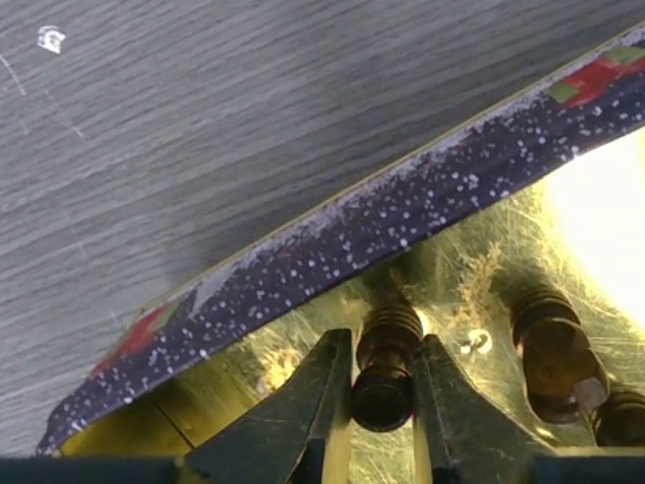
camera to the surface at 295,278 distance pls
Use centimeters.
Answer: roughly 13.1 centimeters
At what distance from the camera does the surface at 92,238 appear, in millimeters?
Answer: roughly 211 millimeters
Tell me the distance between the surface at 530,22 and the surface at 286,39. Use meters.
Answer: roughly 0.064 meters
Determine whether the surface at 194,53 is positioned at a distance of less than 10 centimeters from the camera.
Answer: no
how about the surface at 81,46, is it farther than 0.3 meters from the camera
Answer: no
